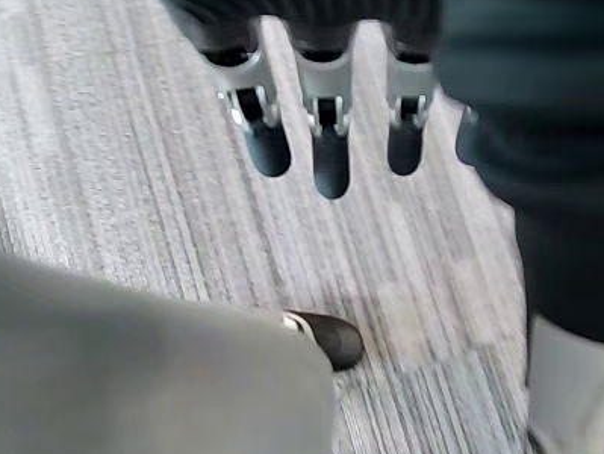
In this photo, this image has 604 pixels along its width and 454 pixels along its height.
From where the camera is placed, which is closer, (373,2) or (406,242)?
(373,2)

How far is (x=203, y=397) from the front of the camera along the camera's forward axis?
0.18 m

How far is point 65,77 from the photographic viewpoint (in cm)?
61.1

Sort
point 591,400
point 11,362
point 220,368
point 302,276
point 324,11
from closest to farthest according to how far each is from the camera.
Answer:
1. point 591,400
2. point 324,11
3. point 11,362
4. point 220,368
5. point 302,276

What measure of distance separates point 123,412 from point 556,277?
6.22 inches

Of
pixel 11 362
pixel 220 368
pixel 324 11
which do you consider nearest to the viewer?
pixel 324 11

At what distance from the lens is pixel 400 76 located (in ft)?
0.44

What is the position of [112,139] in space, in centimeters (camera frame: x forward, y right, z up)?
(59.3, -21.3, 9.8)

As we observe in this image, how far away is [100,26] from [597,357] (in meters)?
0.69

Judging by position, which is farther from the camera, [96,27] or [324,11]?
[96,27]

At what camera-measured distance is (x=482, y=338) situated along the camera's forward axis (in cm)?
54.7

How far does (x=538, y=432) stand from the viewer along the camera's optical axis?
0.212 ft

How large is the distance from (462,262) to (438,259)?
0.03 meters

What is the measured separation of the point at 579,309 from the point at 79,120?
630mm

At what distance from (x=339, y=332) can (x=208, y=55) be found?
416mm

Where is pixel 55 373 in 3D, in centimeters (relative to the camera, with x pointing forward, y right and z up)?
(12.3, -6.0, -3.7)

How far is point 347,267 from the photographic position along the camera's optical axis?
0.56 meters

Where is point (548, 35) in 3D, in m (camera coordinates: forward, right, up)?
(0.043, 0.024, 0.019)

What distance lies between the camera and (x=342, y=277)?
56.0 centimetres

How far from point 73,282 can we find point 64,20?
0.60 m

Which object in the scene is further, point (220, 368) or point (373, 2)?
point (220, 368)

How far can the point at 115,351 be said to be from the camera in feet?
0.42

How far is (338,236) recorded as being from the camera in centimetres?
57.4
